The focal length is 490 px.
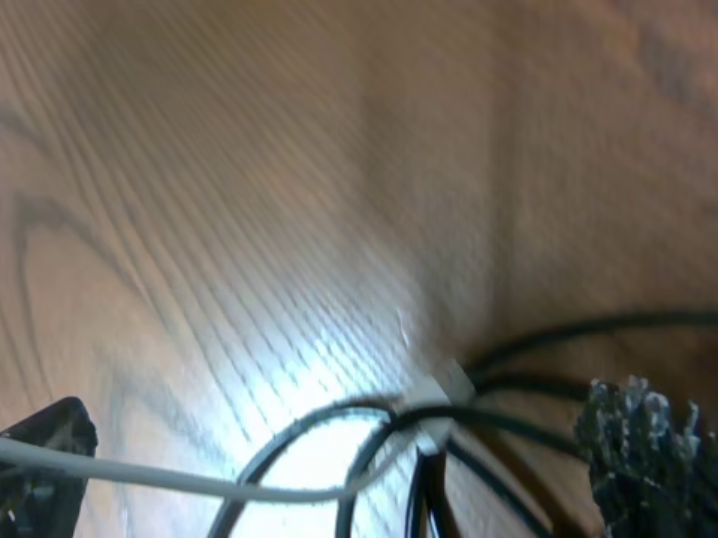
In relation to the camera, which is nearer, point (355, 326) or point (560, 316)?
point (560, 316)

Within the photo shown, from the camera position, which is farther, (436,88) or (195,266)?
(195,266)

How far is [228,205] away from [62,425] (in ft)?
0.414

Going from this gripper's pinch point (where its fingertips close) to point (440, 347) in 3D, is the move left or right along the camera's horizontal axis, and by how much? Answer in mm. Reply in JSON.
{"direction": "right", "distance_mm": 33}

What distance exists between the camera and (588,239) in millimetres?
148

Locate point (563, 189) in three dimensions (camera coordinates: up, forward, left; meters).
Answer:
(0.024, 0.152, -0.062)

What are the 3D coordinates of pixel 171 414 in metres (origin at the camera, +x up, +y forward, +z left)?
(-0.060, 0.194, 0.077)

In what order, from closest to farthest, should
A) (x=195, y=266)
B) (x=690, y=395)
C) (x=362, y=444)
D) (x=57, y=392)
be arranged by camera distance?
(x=690, y=395)
(x=362, y=444)
(x=195, y=266)
(x=57, y=392)

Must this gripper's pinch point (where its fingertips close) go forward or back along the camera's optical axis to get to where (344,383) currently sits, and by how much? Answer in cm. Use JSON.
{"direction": "forward", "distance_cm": 7.5}

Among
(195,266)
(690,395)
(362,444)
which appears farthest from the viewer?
(195,266)

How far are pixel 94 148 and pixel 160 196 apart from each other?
53 mm

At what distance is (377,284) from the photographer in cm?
16.9

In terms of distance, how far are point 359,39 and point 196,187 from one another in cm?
8.9

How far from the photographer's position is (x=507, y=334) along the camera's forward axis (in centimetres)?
15.3

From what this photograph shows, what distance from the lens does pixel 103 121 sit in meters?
0.228

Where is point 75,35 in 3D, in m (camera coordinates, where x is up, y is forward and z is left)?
(0.124, 0.243, 0.149)

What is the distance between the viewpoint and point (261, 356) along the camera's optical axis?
182 millimetres

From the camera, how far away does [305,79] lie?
0.620ft

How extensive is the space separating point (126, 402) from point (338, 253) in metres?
0.116

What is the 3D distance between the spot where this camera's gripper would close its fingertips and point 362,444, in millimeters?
75

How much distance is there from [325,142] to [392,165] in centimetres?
2.9

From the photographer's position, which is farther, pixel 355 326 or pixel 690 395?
pixel 355 326

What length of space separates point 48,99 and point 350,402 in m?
0.227

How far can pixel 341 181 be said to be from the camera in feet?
0.585

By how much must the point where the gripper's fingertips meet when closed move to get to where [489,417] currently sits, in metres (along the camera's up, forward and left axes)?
(-0.011, 0.057, -0.047)

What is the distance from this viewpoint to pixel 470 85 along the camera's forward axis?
16.6 centimetres

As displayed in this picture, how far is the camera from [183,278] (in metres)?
0.200
